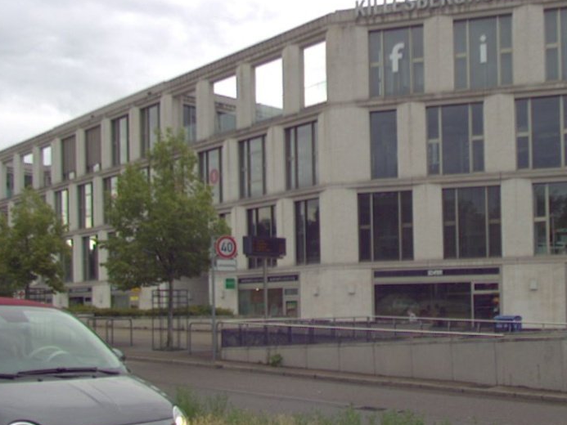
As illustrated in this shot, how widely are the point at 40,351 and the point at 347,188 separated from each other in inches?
1390

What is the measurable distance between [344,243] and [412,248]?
3.45m

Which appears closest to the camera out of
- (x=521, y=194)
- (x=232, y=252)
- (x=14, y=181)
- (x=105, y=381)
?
(x=105, y=381)

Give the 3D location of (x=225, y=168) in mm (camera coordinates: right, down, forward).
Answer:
(-3378, -2443, 48213)

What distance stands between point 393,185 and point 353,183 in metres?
2.02

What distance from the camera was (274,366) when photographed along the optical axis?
64.0 feet

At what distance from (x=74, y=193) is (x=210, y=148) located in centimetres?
1868

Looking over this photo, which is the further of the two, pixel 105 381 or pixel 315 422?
pixel 315 422

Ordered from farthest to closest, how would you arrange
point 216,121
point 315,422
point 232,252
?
point 216,121 > point 232,252 > point 315,422

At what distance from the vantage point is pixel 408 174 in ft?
130

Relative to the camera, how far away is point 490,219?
38.7m

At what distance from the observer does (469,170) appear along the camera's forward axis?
39.0 m

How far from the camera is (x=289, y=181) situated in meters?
44.5

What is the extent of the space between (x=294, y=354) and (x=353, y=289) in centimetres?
2087

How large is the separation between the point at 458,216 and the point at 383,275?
4.49 meters

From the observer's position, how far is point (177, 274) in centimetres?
2544

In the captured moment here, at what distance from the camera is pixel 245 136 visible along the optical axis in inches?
1842

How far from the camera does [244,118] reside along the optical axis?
154 ft

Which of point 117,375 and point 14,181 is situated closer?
point 117,375

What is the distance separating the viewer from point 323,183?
41.4 m

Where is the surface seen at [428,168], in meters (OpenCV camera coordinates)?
(7.09, -2.04, 39.89)

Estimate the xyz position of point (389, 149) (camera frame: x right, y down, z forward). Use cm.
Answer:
(566, -323, 4374)

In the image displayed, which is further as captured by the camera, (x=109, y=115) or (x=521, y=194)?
(x=109, y=115)
